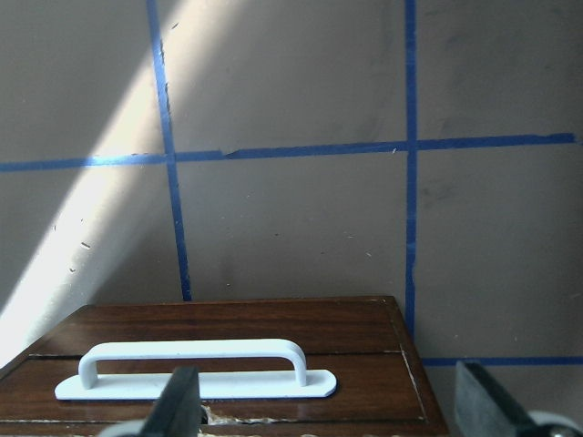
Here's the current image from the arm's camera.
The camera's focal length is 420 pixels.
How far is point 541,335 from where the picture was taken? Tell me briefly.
The distance between the lens and point 541,335 is 18 in.
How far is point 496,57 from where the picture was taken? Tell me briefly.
The distance between the lens and point 496,57 is 15 in.
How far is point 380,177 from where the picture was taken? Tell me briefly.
The distance between the lens and point 380,177 is 17 in.
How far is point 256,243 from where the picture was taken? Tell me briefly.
The distance between the lens and point 256,243 is 18 in.
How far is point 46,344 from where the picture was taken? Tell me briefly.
The distance between the lens and point 46,344 is 15 in.
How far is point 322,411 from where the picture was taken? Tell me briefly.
The distance between the lens and point 322,411 is 11 in.
